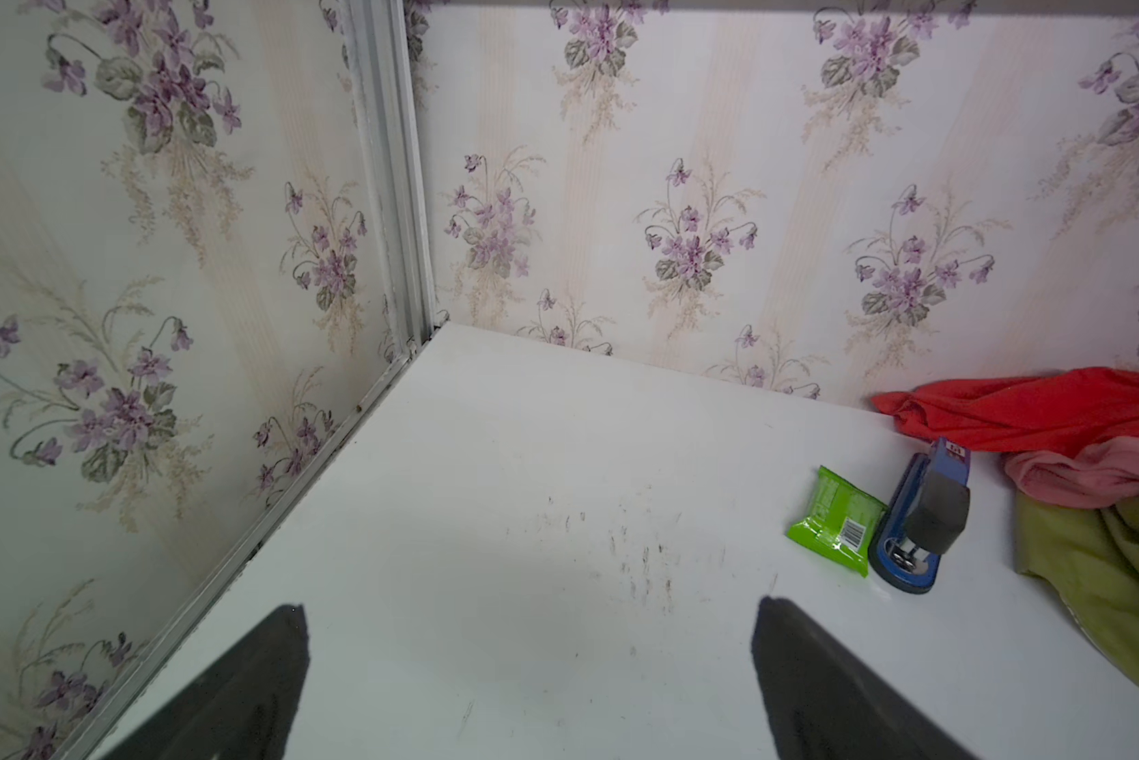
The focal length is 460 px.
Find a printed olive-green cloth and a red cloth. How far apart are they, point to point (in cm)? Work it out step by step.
Printed olive-green cloth: at (1064, 543), depth ≈ 35.4 cm
Red cloth: at (1064, 412), depth ≈ 41.0 cm
Gap in the image plane ≈ 11.0 cm
Depth gap = 41.0 − 35.4 = 5.6 cm
Total distance = √(gap in the image plane² + depth gap²) = √(11.0² + 5.6²) = 12.3 cm
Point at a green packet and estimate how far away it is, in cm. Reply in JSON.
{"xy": [836, 529], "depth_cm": 35.2}
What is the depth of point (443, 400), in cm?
47.9
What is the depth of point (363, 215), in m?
0.495
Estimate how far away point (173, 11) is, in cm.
28.4
